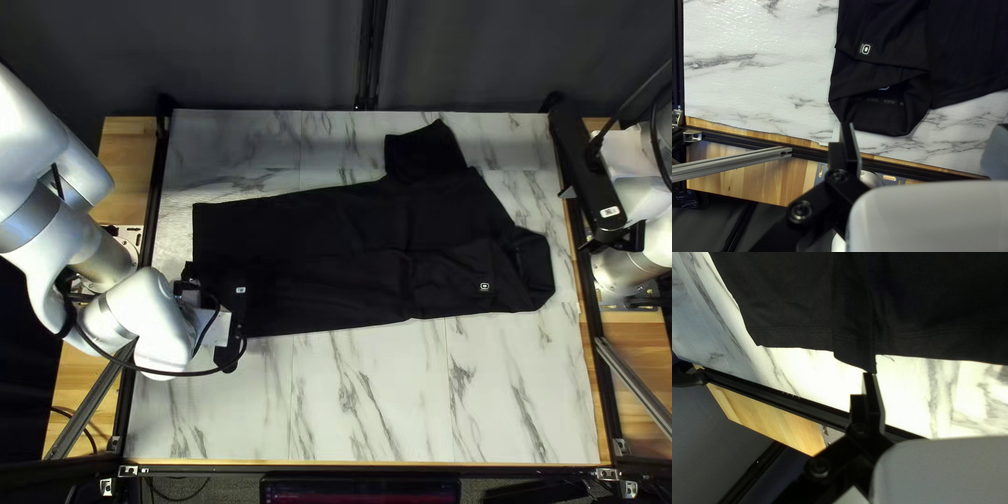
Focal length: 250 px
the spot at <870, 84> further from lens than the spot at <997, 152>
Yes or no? yes
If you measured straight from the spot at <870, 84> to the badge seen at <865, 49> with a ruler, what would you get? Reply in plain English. The distance is about 5.8 cm.
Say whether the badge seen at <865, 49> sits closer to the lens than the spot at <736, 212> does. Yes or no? yes
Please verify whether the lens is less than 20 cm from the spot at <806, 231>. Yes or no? yes
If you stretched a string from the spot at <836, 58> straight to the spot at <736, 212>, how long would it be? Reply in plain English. The distance is about 76.5 cm.
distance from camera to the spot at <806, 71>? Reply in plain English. The depth is 45.4 cm.
